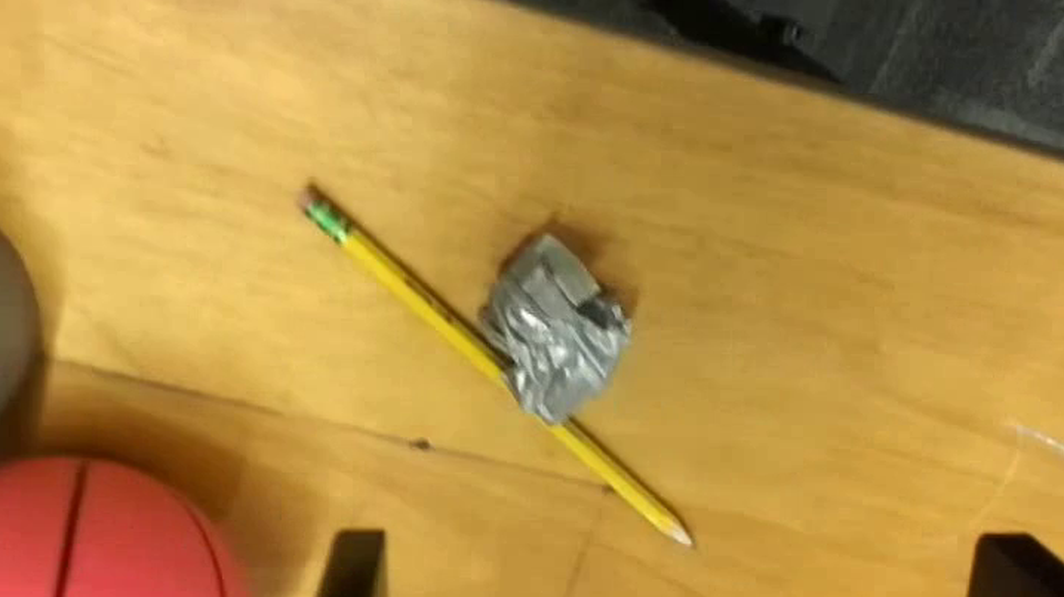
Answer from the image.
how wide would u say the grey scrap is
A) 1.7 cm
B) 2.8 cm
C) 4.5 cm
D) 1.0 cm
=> C) 4.5 cm
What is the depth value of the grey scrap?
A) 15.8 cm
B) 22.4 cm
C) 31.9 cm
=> C) 31.9 cm
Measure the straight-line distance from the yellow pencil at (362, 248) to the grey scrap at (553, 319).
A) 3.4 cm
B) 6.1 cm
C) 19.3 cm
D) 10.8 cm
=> B) 6.1 cm
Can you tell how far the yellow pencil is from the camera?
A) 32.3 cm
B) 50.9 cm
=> A) 32.3 cm
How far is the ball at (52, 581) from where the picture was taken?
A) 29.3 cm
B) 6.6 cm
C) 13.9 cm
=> A) 29.3 cm
